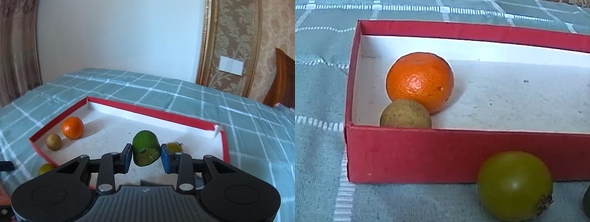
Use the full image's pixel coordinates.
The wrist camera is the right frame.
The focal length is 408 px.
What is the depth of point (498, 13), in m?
0.531
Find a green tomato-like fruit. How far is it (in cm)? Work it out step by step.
Position in the image: (514, 186)
Edges: (477, 187), (553, 187)
Span in the image = 553 − 477 = 76 px
Actual span ≈ 3.5 cm
Distance from the camera = focal length × actual span ÷ span in the image = 408 × 3.5 ÷ 76 = 18.8 cm
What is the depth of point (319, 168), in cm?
21.1
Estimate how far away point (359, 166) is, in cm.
19.6
